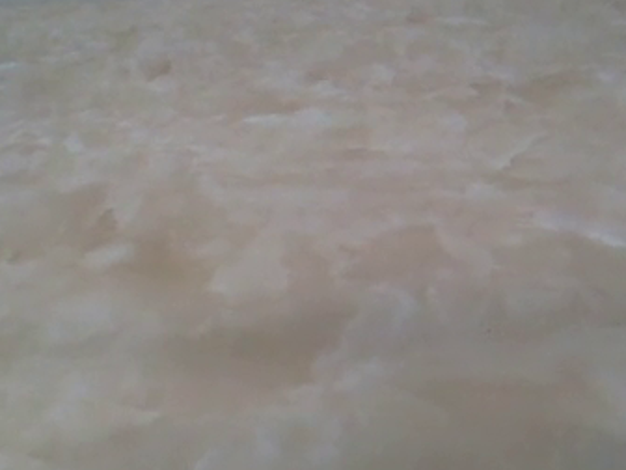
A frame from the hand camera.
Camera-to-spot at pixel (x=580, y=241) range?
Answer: 24.7 centimetres.
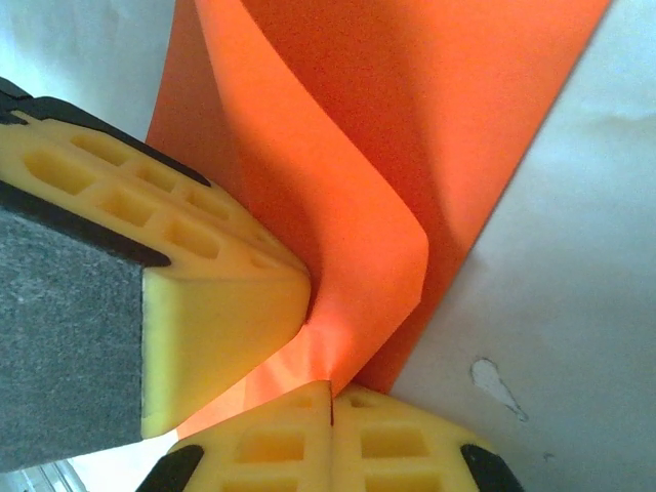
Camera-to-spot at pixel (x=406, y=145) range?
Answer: 7.2 centimetres.
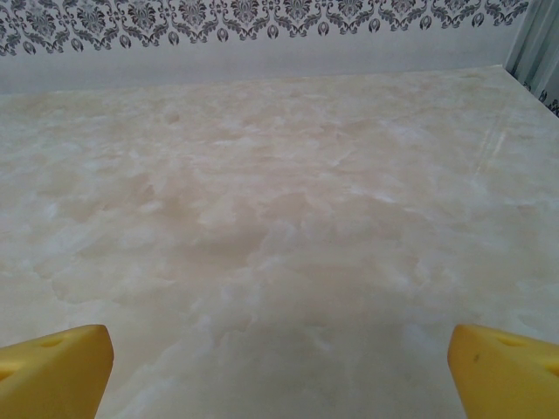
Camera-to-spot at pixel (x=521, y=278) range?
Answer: 20.1 centimetres.
